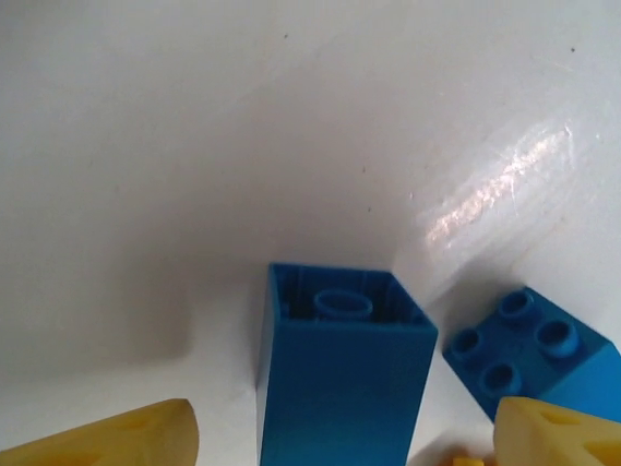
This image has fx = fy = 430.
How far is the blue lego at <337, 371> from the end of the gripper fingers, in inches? 0.7 inches
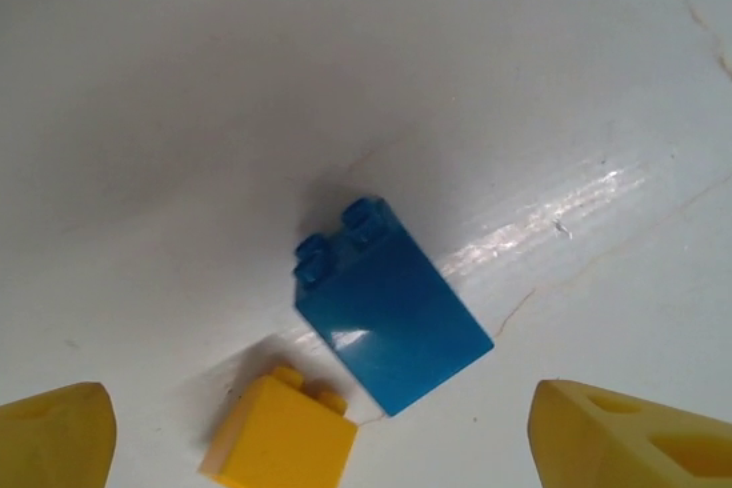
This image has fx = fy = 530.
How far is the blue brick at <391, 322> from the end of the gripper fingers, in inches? 1.4 inches
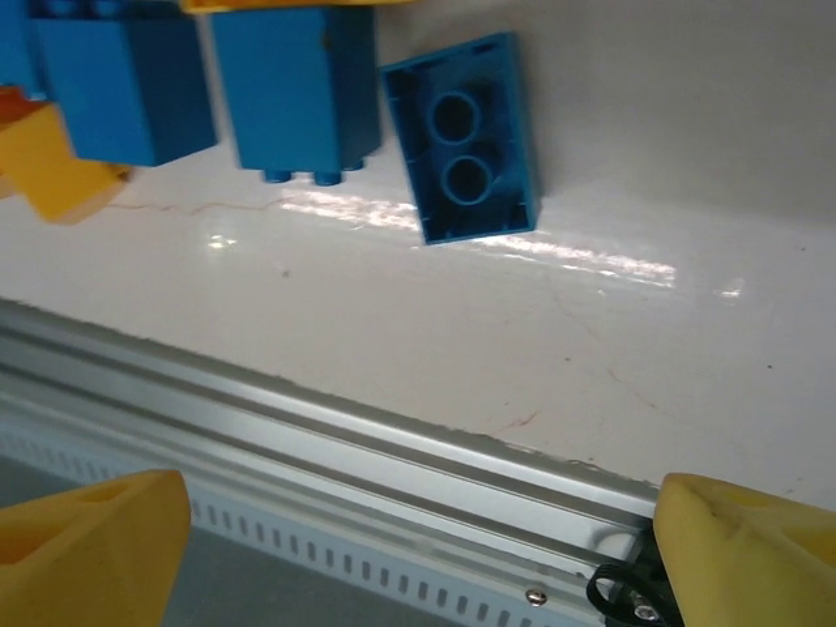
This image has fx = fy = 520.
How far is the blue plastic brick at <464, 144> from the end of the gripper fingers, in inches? 3.5 inches
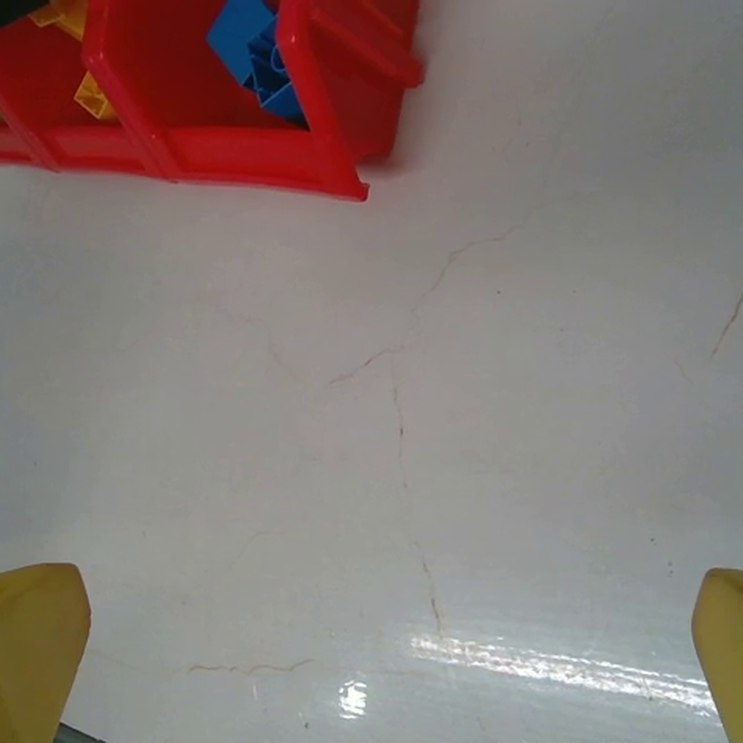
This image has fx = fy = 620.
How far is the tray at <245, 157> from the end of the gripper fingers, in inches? 8.7 inches
